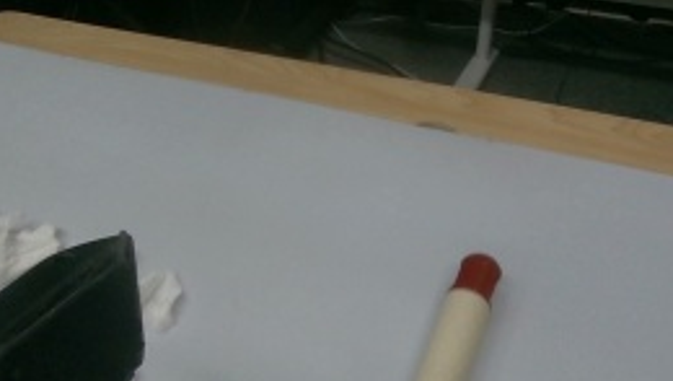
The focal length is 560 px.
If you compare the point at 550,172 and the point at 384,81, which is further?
the point at 384,81

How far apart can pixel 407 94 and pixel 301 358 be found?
0.291 m

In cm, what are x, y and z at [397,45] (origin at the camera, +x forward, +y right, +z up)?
(195.2, 21.0, 49.4)

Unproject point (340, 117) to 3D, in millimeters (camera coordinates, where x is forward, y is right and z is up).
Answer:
(434, 3, 55)

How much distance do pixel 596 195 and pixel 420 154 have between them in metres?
0.118

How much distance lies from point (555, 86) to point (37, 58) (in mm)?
1501

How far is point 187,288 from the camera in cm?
30.7

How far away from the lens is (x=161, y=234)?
1.123 feet

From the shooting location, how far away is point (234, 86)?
51.9cm

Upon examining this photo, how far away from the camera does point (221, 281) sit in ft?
1.018

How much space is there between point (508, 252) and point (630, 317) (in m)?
0.071

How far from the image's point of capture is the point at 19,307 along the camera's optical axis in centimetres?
6.7

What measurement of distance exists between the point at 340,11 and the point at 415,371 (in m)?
1.988

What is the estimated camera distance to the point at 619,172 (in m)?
0.368

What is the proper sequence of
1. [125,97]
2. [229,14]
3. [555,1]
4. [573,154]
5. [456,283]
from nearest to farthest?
[456,283]
[573,154]
[125,97]
[229,14]
[555,1]

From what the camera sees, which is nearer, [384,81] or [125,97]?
[125,97]

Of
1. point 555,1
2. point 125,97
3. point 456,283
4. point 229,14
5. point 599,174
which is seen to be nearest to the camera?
point 456,283

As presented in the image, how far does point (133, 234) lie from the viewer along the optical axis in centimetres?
34.4

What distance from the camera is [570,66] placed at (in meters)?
1.781

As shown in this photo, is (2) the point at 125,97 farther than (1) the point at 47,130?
Yes

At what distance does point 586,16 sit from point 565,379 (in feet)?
6.777

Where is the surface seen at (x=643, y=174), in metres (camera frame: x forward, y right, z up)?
(0.365, 0.203, 0.010)

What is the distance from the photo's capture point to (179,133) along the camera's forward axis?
1.400 ft
